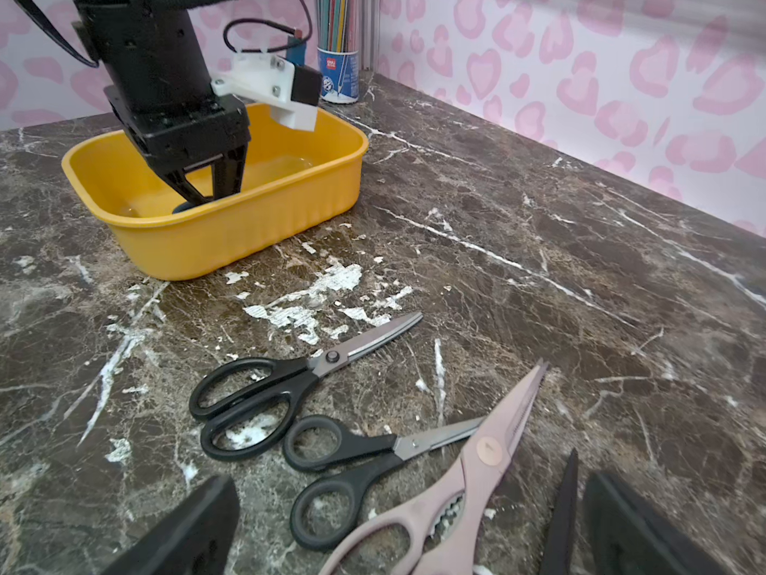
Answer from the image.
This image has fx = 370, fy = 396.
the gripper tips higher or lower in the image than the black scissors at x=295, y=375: Lower.
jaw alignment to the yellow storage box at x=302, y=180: 0.094 metres left and 0.022 metres up.
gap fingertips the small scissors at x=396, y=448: 0.131 metres.
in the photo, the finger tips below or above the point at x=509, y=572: Above.
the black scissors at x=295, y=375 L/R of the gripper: Left.
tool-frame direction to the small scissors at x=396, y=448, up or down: Down.
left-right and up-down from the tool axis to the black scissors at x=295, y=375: 0.075 metres left and 0.070 metres down.
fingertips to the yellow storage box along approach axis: 0.264 metres.
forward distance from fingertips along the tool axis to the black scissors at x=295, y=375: 0.130 metres.
